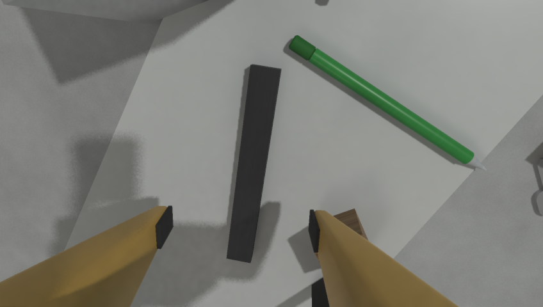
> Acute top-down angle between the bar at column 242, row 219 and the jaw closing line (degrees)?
84 degrees.
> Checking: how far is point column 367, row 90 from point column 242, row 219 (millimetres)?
116 mm.
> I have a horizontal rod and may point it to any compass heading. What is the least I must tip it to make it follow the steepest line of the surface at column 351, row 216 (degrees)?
90 degrees.
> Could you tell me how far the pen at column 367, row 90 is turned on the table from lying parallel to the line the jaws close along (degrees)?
30 degrees.
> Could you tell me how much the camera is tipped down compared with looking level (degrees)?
70 degrees.
